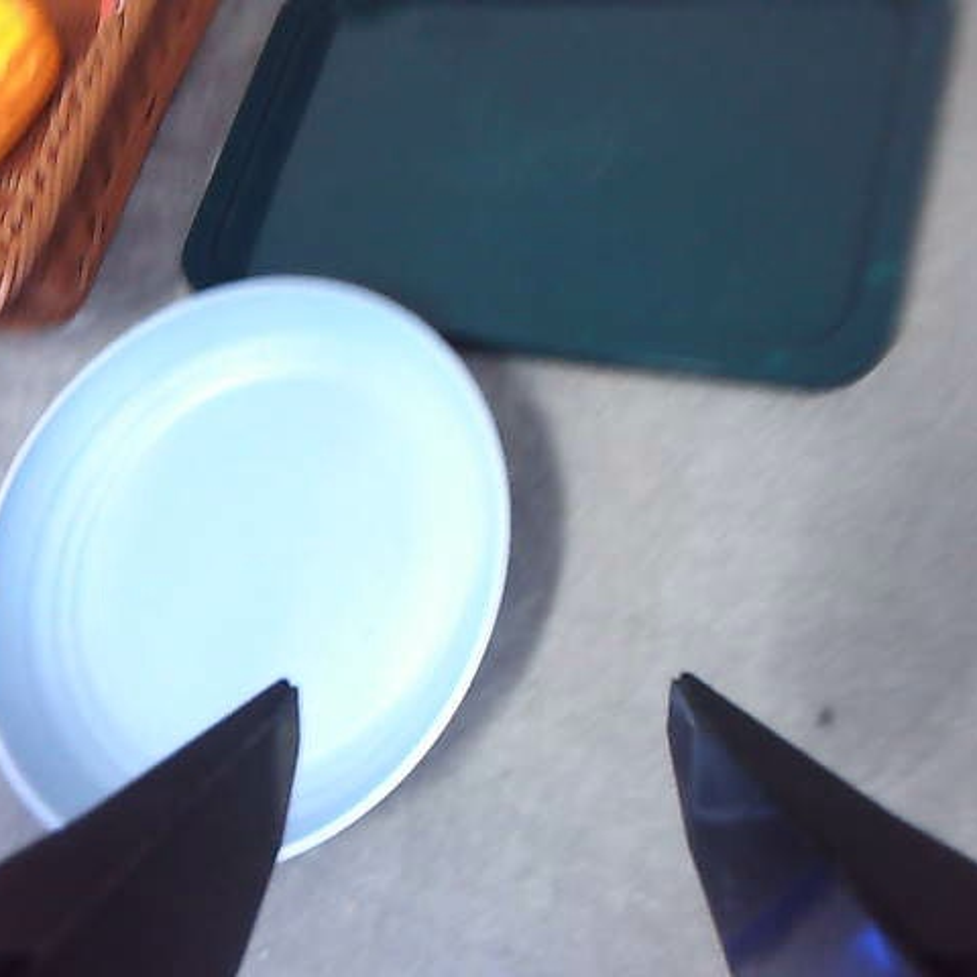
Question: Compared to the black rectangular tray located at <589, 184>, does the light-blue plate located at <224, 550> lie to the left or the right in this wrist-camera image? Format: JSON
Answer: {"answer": "left"}

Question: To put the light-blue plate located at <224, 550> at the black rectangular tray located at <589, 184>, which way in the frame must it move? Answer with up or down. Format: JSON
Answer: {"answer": "up"}

